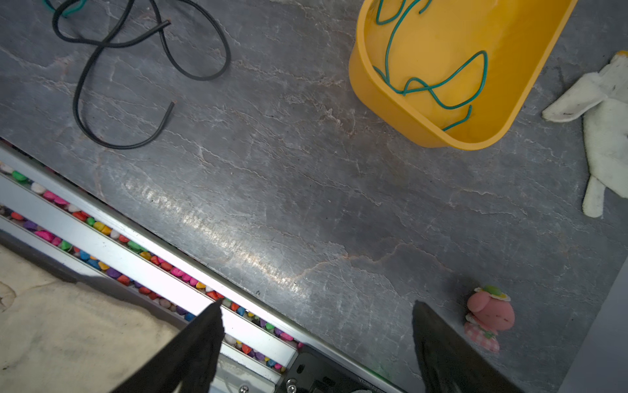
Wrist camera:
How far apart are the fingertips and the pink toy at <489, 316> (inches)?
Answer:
About 9.8 in.
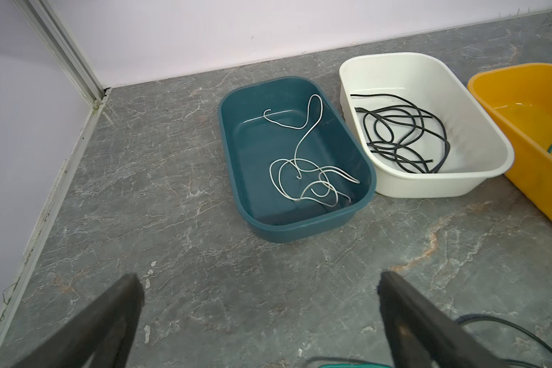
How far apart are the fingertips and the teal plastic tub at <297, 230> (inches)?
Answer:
About 6.4 in.
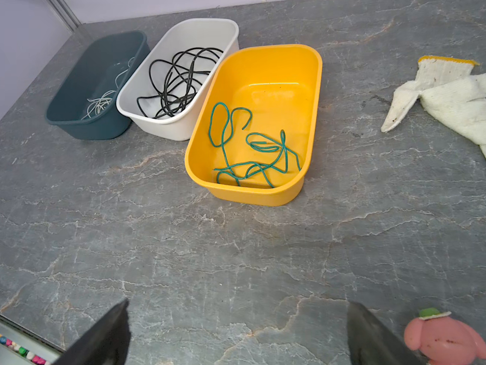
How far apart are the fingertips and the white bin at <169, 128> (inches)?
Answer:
About 13.7 in.
